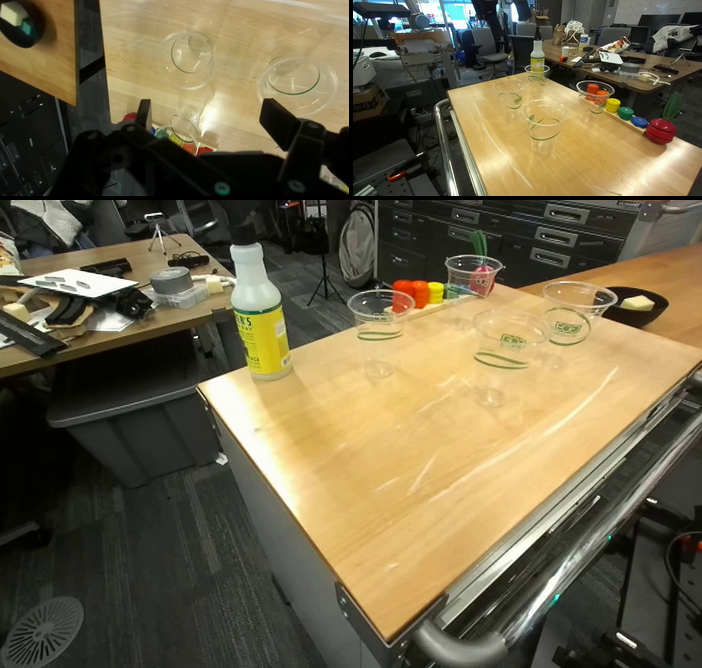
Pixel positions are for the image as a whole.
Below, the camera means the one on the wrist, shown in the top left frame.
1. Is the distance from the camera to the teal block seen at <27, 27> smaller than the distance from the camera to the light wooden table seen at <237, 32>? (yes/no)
No.
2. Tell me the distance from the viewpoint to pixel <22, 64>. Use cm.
Roughly 83.6 cm from the viewpoint.
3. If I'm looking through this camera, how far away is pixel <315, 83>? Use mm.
Maybe 362 mm.
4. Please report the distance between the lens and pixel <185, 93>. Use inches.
Pixel <185, 93> sits about 18.5 in away.
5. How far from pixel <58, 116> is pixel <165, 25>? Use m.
I'd say 2.044 m.
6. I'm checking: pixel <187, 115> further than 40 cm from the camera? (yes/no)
Yes.
